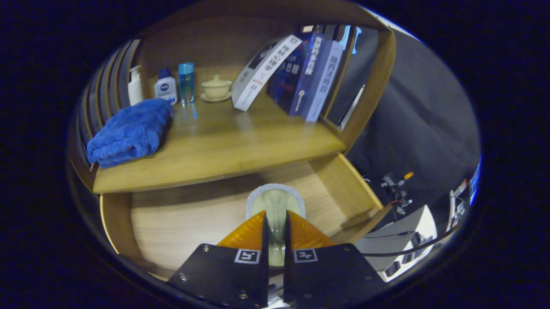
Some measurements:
(1) Need depth of the surface at column 305, row 174 from the camera.
Solution: Approximately 34 cm.
(2) How much distance separates the camera from the surface at column 396, row 149?
Solution: Approximately 64 cm.
(3) Who is nearer to the camera, the surface at column 193, row 167 or the surface at column 347, row 182?
Solution: The surface at column 193, row 167.
